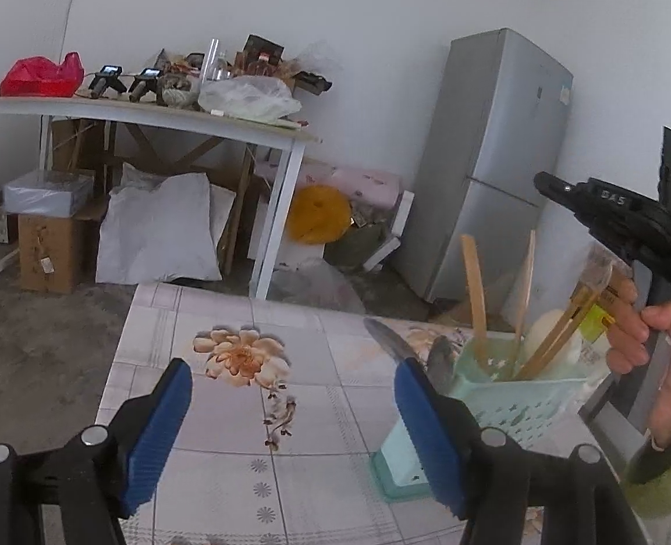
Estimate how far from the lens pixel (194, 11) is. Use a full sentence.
Pixel (194, 11) sits 1.59 m from the camera.

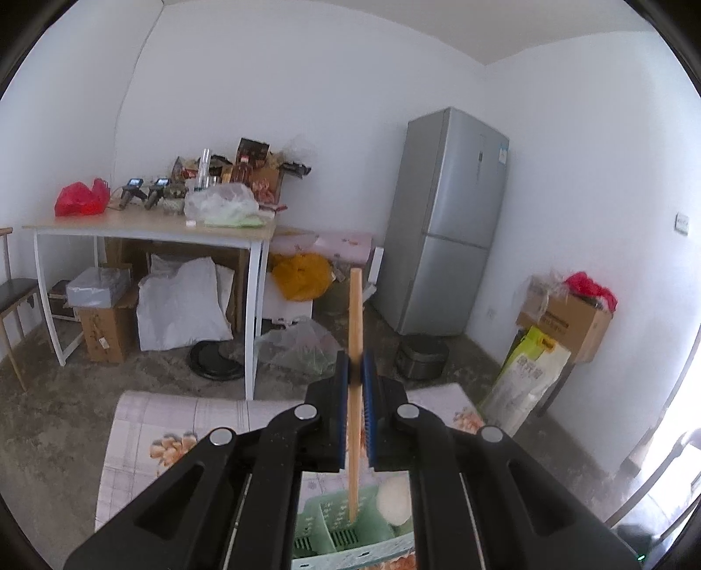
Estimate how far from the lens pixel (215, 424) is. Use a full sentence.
Pixel (215, 424) sits 0.38 m from the camera.

